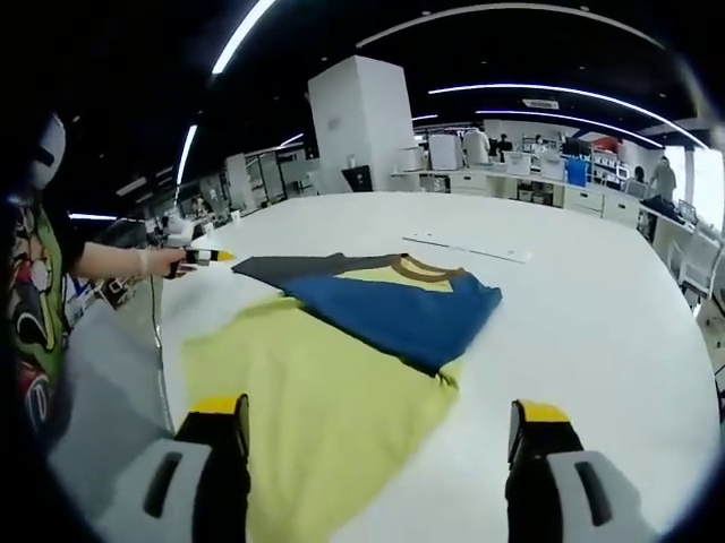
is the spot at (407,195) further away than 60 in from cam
no
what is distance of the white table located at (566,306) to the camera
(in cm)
The camera is 26.8 cm from the white table located at (566,306).
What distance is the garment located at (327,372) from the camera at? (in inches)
Approximately 9.6 in.
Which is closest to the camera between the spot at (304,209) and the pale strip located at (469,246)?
The pale strip located at (469,246) is in front.
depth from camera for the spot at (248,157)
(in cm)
Estimated at 467.6 cm.
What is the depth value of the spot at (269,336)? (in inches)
Maybe 12.2 in.
